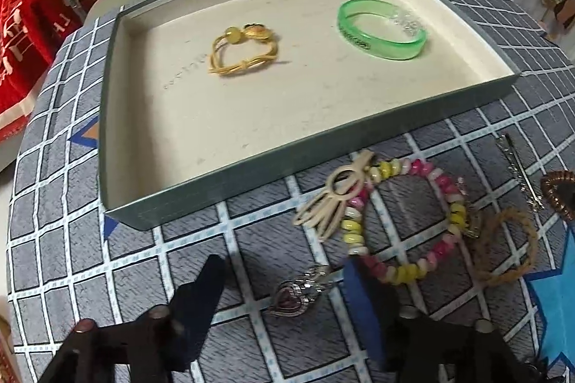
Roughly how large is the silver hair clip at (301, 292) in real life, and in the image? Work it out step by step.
Physical size ≈ 3.2 cm
Edge pixels: (268, 310), (329, 279)
Size in pixels = √((329 − 268)² + (310 − 279)²) = 68 px
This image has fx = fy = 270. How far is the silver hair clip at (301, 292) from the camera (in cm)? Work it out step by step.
Depth = focal length × physical size ÷ size in pixels = 270 × 3.2 ÷ 68 = 12.7 cm
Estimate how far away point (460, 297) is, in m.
0.113
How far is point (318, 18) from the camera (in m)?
0.191
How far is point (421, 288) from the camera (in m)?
0.117
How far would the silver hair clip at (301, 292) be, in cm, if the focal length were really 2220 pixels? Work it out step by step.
Depth = focal length × physical size ÷ size in pixels = 2220 × 3.2 ÷ 68 = 104.5 cm
